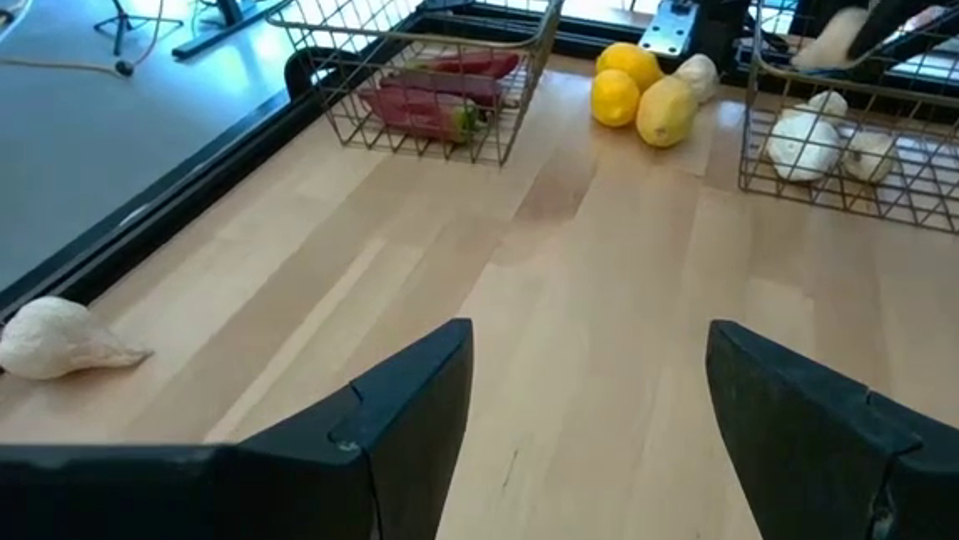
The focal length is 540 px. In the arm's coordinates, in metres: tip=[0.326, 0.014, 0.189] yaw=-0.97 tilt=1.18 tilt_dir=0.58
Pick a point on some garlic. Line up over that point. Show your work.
Garlic: pixel (57, 341)
Going straight down, the gripper lands: below the image
Gap right in the image ~ -0.281 m
Gap up in the image ~ 0.126 m
Image right, in the arm's axes = (cos(yaw), sin(yaw)) = (cos(-0.97), sin(-0.97)) = (0.565, -0.825)
Image up, in the arm's axes = (-sin(yaw), cos(yaw)) = (0.825, 0.565)
Move = gap right * image right + gap up * image up = -0.281 * (0.565, -0.825) + 0.126 * (0.825, 0.565) = (-0.055, 0.303) m
Target = tip + move = (0.326, 0.014) + (-0.055, 0.303) = (0.271, 0.317) m
Distance to move = sqrt((-0.055)**2 + 0.303**2) = 0.308 m
Lined up before moving (within 0.02 m)? 0.308 >= 0.02, so no
